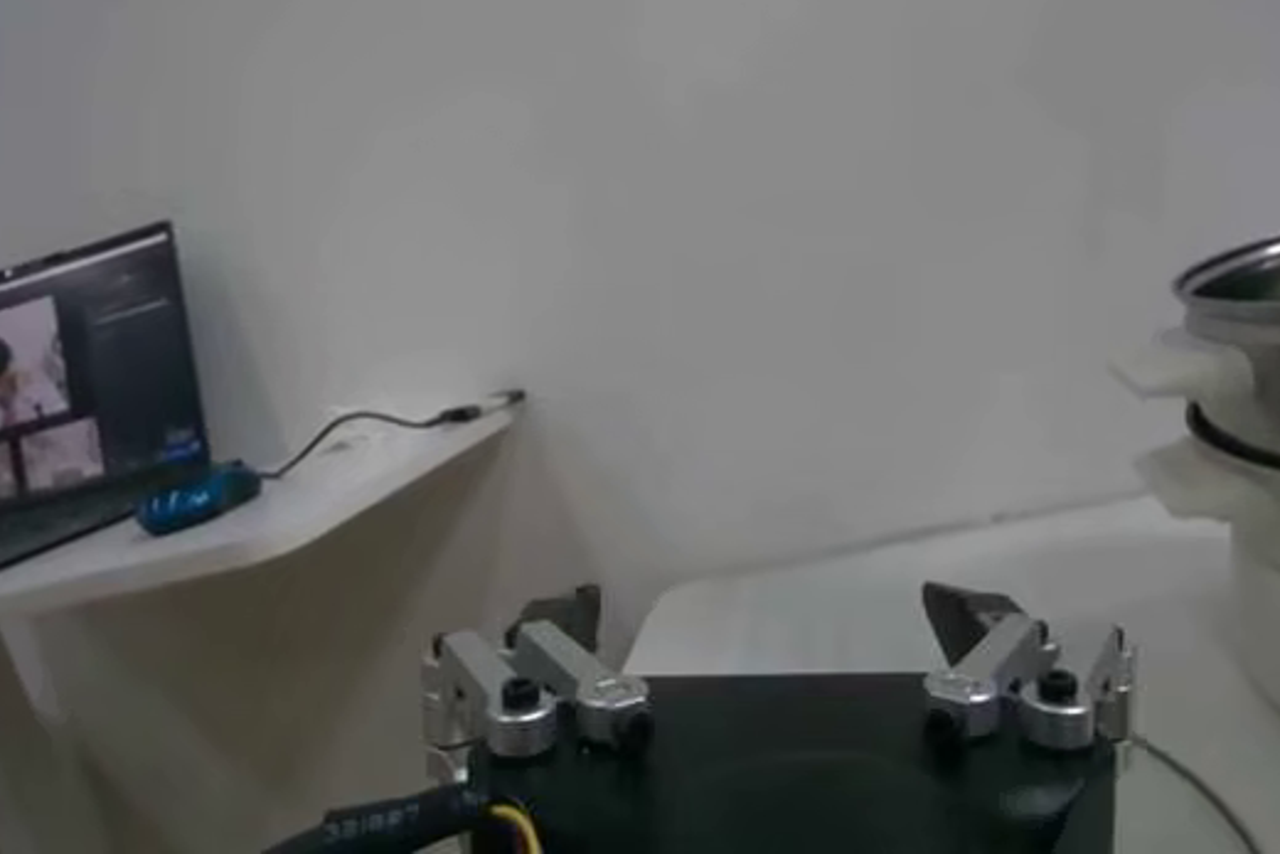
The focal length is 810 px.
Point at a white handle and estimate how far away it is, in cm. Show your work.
Location: (1192, 367)
Edges: (1118, 361), (1249, 367)
Size in the image = sqrt((1249 - 1118)^2 + (367 - 361)^2) = 131 px
True size: about 5.8 cm
Distance from the camera = focal length * true size / size in the image = 810 * 5.8 / 131 = 35.9 cm
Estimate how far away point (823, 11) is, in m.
0.656
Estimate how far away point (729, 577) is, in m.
0.761
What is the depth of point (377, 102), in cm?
73.2
